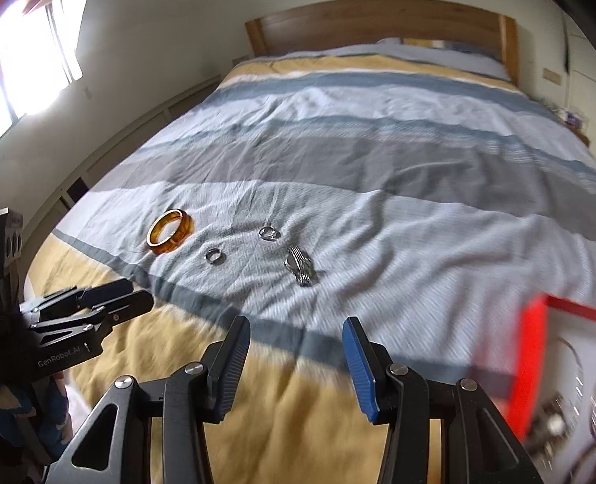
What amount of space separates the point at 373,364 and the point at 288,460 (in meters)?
0.122

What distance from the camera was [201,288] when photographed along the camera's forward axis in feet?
0.776

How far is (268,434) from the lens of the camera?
5.40 inches

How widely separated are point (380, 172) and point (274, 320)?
230mm

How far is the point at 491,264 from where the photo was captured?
6.98 inches

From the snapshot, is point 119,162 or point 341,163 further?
point 119,162

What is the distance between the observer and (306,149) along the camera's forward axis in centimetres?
38.7

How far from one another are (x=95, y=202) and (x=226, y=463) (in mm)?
755

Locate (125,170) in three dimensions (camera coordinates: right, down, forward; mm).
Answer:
(-564, -246, 634)

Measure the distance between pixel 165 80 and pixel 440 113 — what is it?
70.31 inches

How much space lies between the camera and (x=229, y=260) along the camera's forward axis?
25.7 cm

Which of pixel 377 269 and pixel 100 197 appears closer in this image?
pixel 377 269

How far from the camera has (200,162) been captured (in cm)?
46.2

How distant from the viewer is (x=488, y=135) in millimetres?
328

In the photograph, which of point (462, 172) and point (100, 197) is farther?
point (100, 197)

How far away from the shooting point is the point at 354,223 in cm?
25.6

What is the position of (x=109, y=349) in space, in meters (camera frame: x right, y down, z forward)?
(-0.222, 0.122, 0.202)
